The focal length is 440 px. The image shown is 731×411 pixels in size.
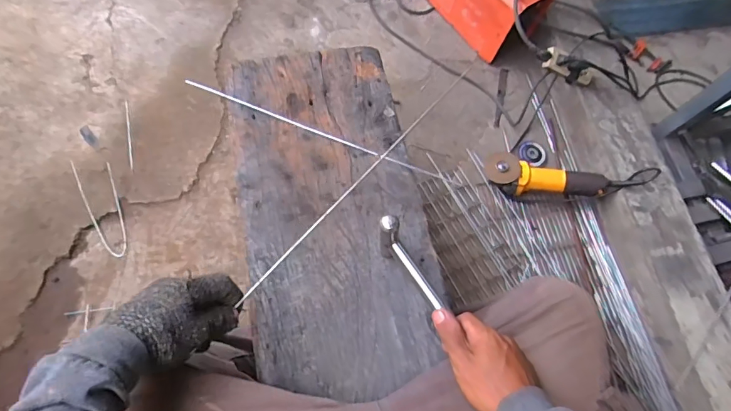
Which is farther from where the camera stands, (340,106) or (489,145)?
(489,145)

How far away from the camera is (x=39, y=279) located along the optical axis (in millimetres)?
946

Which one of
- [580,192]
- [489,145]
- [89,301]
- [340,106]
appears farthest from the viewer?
[489,145]

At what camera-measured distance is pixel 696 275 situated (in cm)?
95.1

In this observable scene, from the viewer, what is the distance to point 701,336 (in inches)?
35.36

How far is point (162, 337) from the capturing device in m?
0.395

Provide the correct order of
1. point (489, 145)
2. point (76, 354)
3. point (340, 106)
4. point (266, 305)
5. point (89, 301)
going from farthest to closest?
1. point (489, 145)
2. point (89, 301)
3. point (340, 106)
4. point (266, 305)
5. point (76, 354)

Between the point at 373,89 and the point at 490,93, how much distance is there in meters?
0.633

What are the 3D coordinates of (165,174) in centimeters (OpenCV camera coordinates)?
(-47.4, -7.4, 104.9)

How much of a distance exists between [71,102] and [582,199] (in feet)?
4.258

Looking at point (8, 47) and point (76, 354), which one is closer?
point (76, 354)

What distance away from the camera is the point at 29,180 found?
1024mm

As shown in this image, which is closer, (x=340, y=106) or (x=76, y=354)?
(x=76, y=354)

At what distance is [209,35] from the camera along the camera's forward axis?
47.75 inches

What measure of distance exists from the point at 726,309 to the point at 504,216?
482 millimetres

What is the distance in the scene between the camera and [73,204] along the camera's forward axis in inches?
39.61

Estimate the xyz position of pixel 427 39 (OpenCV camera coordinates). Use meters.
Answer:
(0.177, -0.472, 1.255)

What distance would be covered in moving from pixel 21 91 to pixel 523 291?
126.3 centimetres

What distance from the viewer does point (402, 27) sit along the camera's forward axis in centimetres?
127.0

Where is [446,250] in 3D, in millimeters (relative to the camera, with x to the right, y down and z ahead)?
(183, 102, 1005)

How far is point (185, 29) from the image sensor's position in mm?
1213

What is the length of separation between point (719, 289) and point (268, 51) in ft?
3.987

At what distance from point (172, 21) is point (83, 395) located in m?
1.159
